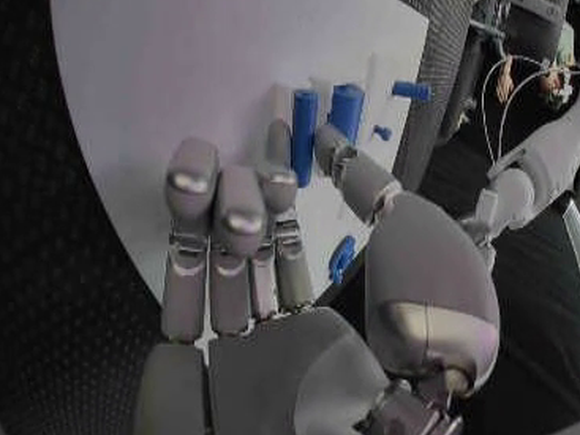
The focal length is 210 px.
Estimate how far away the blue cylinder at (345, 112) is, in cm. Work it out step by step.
True span ≈ 2.4 cm
Opposite edges: (331, 110), (361, 115)
Span in the image = sqrt((361 - 331)^2 + (115 - 110)^2) = 30 px
Distance = focal length * true span / span in the image = 210 * 2.4 / 30 = 16.8 cm
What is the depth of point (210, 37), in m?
0.093
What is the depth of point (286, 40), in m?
0.127
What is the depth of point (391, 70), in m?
0.239
